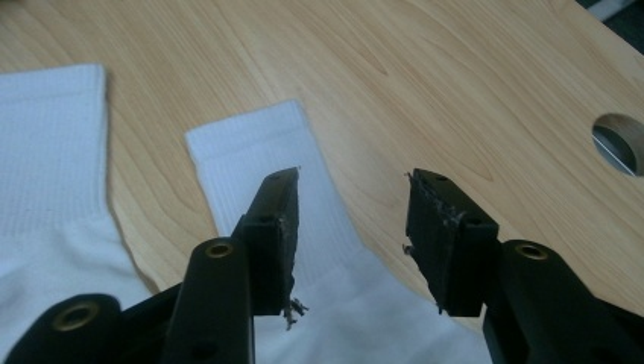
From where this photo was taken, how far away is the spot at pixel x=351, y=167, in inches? Around 7.9 in.
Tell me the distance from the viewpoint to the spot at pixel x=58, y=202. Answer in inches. Its depth is about 6.7 in.
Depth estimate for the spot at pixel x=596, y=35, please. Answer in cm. Around 26.7 cm.
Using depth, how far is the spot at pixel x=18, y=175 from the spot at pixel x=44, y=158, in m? I get 0.014 m.
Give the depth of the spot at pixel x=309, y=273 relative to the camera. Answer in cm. Looks like 17.7 cm.
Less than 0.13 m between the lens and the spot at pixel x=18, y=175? Nope.
